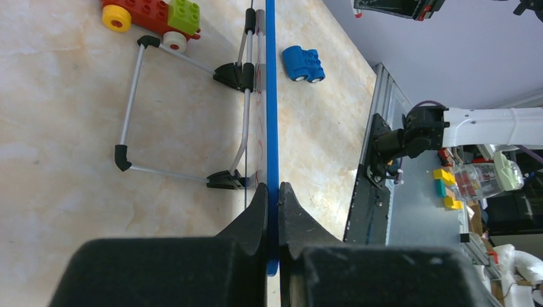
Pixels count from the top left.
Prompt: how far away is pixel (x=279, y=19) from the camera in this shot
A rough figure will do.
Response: Approx. 21 inches.

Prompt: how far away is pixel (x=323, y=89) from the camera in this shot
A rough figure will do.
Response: Approx. 22 inches.

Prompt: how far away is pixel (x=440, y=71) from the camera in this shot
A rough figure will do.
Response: Approx. 31 inches.

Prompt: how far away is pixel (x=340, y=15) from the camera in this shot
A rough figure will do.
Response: Approx. 29 inches.

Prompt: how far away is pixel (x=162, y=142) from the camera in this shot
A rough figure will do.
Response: Approx. 12 inches.

